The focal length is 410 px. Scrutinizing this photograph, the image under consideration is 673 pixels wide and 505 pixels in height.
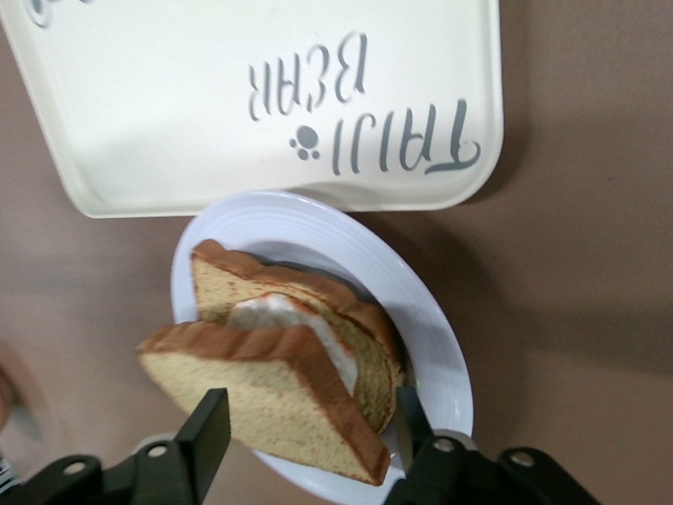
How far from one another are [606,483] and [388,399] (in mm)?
117

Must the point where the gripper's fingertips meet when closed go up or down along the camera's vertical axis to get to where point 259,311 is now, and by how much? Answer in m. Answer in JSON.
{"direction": "up", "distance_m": 0.027}

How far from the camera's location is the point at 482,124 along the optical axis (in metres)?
0.176

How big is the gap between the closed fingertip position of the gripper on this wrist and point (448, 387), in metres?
0.074

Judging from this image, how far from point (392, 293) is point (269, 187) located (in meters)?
0.107

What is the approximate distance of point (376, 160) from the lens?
8.22 inches

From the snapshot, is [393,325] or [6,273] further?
[6,273]

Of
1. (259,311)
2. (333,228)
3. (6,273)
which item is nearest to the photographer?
(333,228)

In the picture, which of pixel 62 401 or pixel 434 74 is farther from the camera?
pixel 62 401

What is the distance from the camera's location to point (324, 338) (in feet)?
0.729

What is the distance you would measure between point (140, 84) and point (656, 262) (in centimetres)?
31.8

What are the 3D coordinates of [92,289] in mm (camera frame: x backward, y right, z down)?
(-437, -268, 39)

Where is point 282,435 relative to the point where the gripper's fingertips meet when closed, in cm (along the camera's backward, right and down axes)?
(-5.0, -1.9, 3.5)

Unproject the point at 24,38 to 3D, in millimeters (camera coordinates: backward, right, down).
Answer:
(-332, -258, -177)

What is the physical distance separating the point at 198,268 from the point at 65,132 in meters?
0.218

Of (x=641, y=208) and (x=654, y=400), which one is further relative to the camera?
(x=654, y=400)

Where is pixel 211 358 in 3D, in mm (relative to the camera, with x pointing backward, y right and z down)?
(-203, -63, 52)

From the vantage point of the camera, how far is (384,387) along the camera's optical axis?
22.3 cm

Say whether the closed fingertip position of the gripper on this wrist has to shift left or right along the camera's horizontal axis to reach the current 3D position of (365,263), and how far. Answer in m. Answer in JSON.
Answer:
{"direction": "right", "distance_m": 0.024}

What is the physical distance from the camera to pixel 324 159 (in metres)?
0.225

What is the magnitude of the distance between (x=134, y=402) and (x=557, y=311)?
1.588 feet

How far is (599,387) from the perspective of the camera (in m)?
0.192

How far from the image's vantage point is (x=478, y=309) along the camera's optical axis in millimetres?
211

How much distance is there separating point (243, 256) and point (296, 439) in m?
0.108

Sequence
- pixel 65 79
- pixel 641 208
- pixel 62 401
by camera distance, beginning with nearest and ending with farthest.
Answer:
pixel 641 208 < pixel 65 79 < pixel 62 401

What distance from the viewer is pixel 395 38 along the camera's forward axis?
18.3cm

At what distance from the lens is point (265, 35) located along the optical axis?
218 millimetres
